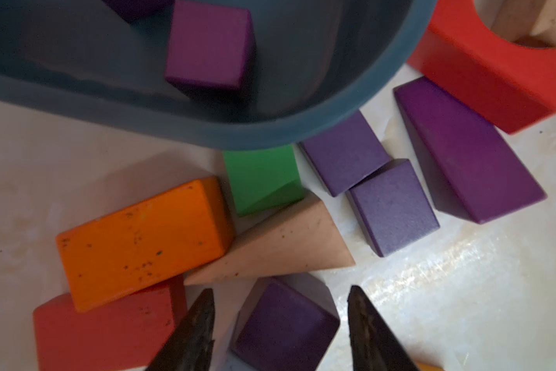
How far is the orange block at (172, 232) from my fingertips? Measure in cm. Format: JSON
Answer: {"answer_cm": 4.5}
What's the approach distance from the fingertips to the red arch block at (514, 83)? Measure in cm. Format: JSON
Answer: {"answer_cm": 2.8}
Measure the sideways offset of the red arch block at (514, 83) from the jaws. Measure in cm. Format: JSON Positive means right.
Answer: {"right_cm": 8.2}
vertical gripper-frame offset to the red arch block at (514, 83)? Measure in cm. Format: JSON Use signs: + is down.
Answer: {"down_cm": -6.7}
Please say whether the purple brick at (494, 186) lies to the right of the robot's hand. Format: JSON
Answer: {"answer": true}
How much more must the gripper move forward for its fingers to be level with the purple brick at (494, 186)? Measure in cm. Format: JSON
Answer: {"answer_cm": 2.4}
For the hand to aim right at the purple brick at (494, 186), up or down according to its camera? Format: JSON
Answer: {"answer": "up"}
